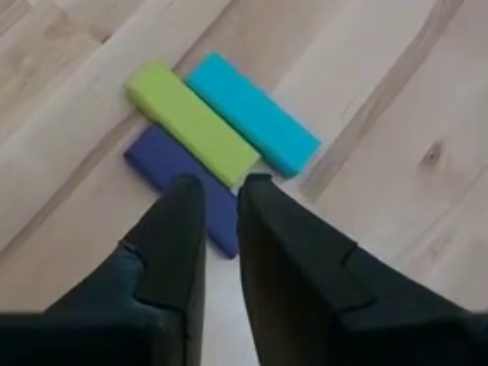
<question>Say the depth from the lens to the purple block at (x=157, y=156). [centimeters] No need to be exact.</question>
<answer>Roughly 28 centimeters.</answer>
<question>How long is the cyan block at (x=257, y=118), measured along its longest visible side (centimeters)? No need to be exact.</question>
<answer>Approximately 8 centimeters.</answer>
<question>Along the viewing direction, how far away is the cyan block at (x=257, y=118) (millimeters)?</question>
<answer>Somewhere near 295 millimeters.</answer>
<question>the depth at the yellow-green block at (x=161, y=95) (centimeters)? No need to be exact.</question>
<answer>I'd estimate 29 centimeters.</answer>
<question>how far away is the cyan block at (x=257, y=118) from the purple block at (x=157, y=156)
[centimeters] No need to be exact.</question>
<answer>Approximately 6 centimeters.</answer>
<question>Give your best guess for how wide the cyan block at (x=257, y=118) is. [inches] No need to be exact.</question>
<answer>Approximately 1 inch.</answer>
